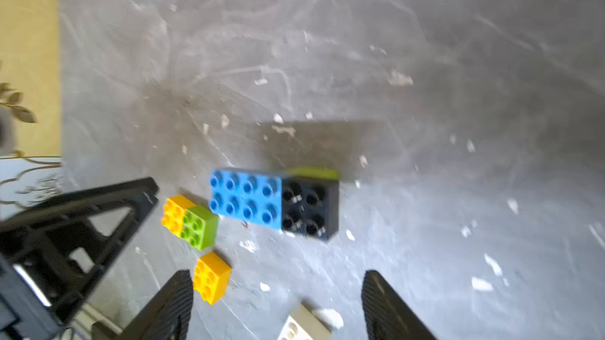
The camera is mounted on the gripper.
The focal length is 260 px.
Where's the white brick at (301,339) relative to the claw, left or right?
right
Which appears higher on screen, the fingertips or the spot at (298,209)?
the spot at (298,209)
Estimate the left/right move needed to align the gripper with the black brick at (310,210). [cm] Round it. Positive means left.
-2
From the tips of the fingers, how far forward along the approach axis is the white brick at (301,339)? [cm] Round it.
5
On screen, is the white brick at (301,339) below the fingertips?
yes
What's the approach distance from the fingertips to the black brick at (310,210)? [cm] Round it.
6
